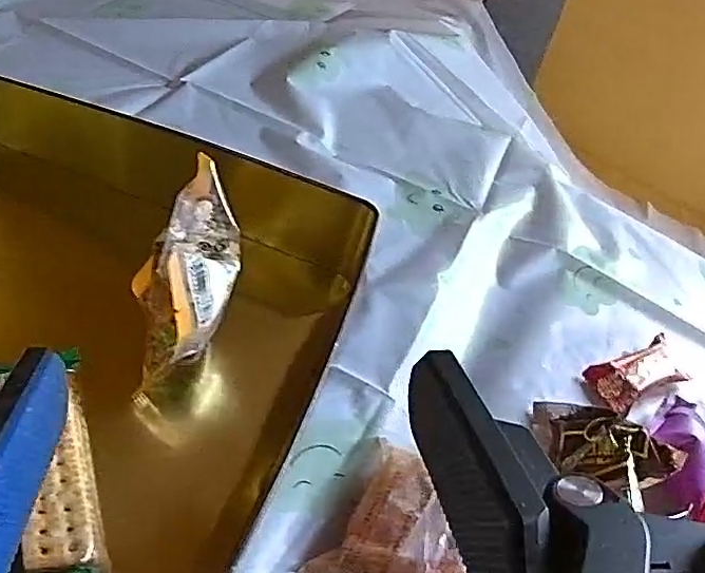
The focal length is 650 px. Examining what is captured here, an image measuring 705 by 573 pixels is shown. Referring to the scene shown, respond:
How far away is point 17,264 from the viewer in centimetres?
30.3

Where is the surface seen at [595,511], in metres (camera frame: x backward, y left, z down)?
(-0.080, -0.033, 0.031)

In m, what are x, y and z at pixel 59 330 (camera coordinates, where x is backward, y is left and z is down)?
(-0.283, 0.135, 0.024)

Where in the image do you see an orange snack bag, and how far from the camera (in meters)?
[189,285], 0.237 meters

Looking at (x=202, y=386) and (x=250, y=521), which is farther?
(x=202, y=386)

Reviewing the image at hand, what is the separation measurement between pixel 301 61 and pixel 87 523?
400mm

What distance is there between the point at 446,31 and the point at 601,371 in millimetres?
437

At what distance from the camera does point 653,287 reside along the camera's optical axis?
423mm

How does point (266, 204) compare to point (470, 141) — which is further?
point (470, 141)

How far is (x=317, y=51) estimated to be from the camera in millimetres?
510

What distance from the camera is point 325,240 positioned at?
341 mm

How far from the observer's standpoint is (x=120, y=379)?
274 mm

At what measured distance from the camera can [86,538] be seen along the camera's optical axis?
19.7 centimetres

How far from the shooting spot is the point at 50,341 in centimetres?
27.7

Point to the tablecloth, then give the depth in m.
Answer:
(558, 274), 0.404 m

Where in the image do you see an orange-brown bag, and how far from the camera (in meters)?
(389, 549), 0.237 meters

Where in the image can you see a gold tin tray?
[326,348]

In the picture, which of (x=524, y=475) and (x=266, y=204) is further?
(x=266, y=204)

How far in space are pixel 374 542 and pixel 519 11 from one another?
87.6cm

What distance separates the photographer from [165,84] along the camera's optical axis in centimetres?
45.2

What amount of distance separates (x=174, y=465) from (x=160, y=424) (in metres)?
0.021
